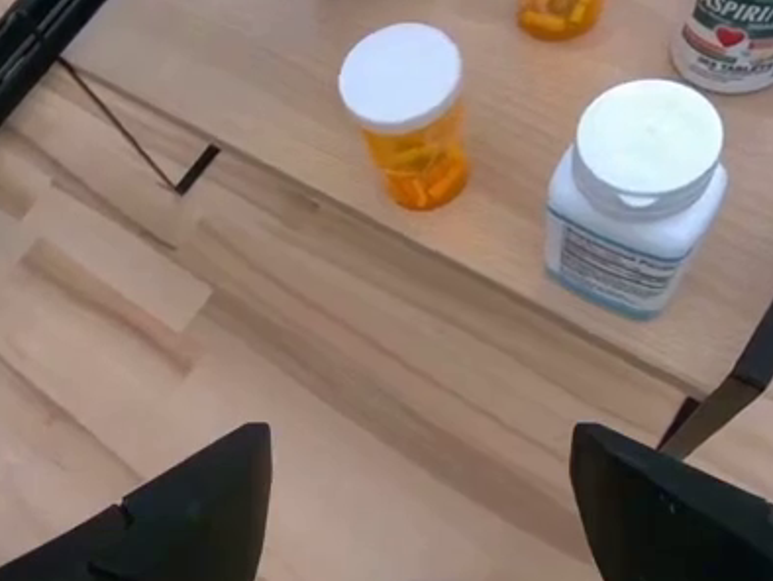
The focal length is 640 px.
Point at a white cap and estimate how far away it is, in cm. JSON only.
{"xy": [401, 67], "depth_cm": 23.0}
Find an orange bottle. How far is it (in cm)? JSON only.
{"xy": [554, 20], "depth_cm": 28.9}
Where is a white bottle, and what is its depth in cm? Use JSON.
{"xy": [636, 189], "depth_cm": 17.5}
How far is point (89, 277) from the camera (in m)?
0.505
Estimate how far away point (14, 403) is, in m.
0.481
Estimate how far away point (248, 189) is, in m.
0.498
